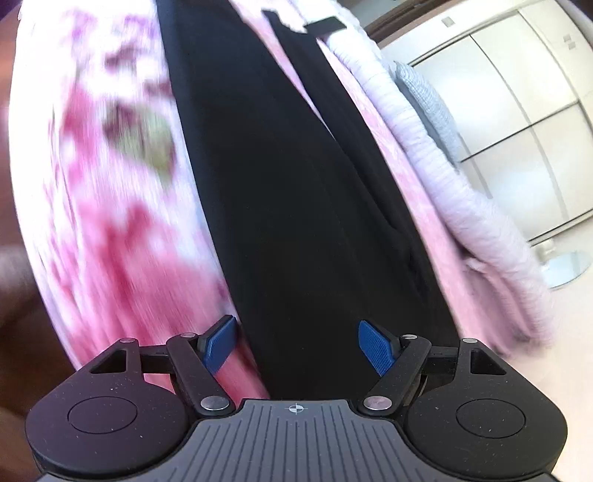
Along the camera's viewing axis, pixel 469,124 is 65.7 in out.
Along the camera's viewing axis, pixel 441,71 is 63.2 in out.
In the depth comparison of pixel 449,414 and pixel 483,288, the closer one is pixel 449,414.
Pixel 483,288 and pixel 462,455 are 36.6 in apart.
Between pixel 503,234 and pixel 319,443, the more distant from the lens is pixel 503,234.
The real-world distance between pixel 503,234 and pixel 469,124 is approximately 63.4 in.
A string stretched from pixel 449,414 to pixel 441,71 would measure 97.7 in.
